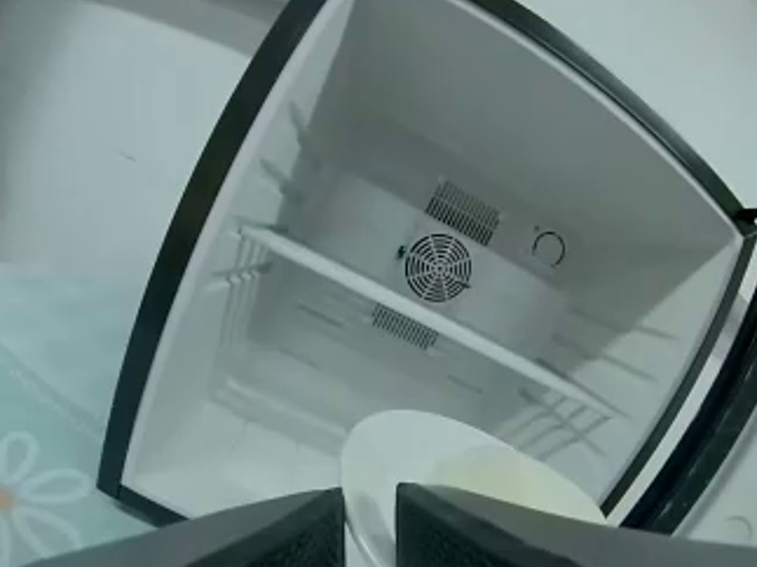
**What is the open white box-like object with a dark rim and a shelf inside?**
It looks like a small refrigerator with its door open.

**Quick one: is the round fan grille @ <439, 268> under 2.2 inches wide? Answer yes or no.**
no

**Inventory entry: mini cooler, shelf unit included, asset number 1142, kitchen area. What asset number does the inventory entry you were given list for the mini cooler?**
Asset number 1142

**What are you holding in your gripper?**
I'm holding a white, rounded dish by its edge.

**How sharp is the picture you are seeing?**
Somewhat soft and low-resolution

